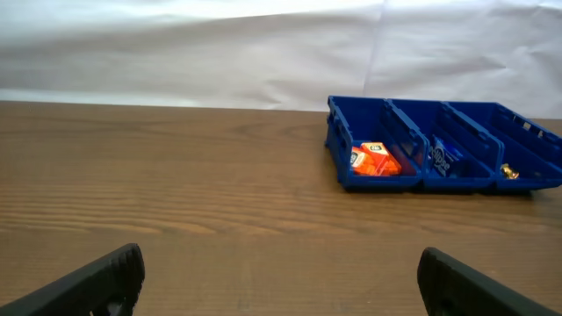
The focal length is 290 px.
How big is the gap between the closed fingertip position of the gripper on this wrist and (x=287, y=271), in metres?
0.195

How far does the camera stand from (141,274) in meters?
0.101

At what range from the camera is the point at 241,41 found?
0.524 m

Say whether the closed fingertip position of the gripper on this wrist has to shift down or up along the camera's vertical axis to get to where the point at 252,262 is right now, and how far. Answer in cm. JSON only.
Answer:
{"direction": "down", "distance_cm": 6.8}

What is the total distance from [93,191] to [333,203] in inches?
11.99

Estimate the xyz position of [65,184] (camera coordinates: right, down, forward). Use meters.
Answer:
(-0.272, 0.034, 0.367)

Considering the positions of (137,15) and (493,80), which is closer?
(137,15)

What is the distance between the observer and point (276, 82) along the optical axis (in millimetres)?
564

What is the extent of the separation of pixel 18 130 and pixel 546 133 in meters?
0.811

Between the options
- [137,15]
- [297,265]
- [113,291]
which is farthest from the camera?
[137,15]

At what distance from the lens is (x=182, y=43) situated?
52.2cm

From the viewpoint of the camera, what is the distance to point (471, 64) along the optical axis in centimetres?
55.8

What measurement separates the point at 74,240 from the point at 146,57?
1.202 ft

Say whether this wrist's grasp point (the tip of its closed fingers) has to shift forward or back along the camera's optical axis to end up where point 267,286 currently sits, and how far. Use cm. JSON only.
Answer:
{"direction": "forward", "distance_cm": 16.5}

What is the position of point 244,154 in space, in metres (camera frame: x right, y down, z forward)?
(-0.047, -0.006, 0.448)

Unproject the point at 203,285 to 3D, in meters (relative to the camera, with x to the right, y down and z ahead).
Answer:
(-0.065, 0.116, 0.259)

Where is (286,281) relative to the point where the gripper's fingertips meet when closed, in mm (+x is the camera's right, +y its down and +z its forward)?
(11, 80, 171)

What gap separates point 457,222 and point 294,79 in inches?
14.54

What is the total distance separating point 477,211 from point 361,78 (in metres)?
0.315

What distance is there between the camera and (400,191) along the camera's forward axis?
0.388 metres

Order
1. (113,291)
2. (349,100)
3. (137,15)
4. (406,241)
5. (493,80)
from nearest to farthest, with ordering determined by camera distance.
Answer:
(113,291) < (406,241) < (349,100) < (137,15) < (493,80)

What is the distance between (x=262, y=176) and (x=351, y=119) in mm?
194

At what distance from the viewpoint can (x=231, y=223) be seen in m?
0.326

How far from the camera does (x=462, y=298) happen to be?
0.070 meters

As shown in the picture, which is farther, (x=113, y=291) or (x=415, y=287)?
(x=415, y=287)

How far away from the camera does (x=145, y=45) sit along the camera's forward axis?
52.2 cm

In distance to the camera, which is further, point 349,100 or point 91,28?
point 91,28
